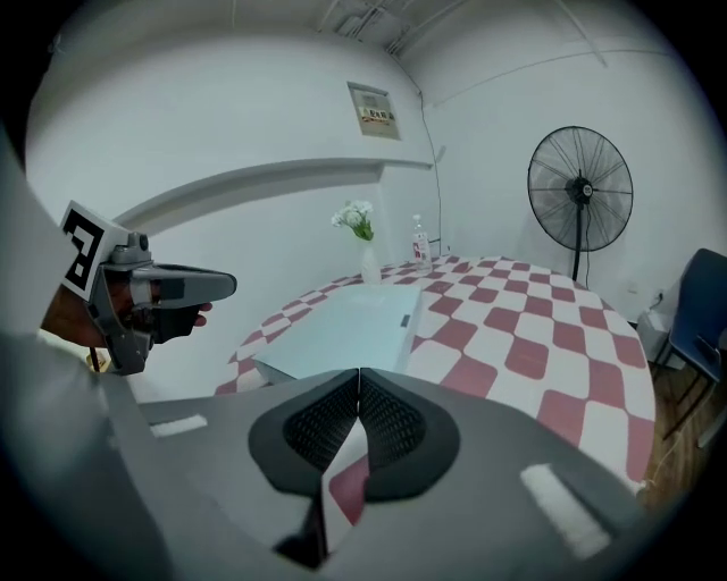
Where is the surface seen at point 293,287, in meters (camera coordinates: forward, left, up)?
(1.116, 0.457, -0.009)

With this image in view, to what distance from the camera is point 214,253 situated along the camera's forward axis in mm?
824

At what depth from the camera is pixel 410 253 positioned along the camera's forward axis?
5.050 ft

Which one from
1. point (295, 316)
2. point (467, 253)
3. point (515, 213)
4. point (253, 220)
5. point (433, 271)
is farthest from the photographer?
point (467, 253)

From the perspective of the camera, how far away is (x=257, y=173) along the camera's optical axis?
0.833 m

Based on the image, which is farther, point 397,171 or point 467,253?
point 467,253

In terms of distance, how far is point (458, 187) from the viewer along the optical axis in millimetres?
1374

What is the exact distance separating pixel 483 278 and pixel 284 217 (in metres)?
1.111

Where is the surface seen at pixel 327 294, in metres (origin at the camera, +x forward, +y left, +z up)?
(0.668, 0.132, -0.032)

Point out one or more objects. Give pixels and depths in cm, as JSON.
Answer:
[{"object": "folder", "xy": [341, 329], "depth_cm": 30.1}]

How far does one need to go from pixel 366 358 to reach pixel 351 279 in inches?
22.90

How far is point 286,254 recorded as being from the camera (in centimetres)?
105.9

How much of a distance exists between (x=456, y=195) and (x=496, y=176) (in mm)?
424

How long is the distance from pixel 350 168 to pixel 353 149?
18.0 centimetres

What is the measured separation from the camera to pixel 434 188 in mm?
1486

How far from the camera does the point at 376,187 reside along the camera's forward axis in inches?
51.93

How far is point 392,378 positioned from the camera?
0.091 m

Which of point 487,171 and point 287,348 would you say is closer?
point 287,348
